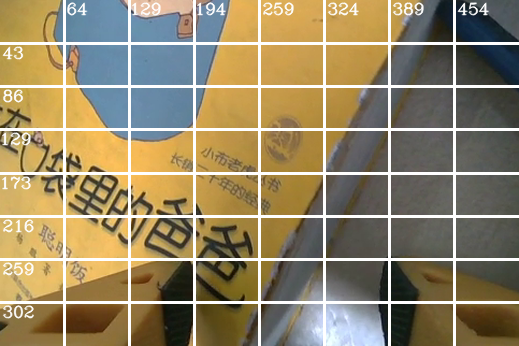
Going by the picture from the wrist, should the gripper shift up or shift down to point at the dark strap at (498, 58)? Move up in the image.
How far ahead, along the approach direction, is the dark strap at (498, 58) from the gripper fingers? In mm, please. It's 10 millimeters.
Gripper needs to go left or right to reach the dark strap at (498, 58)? I'm going with right.
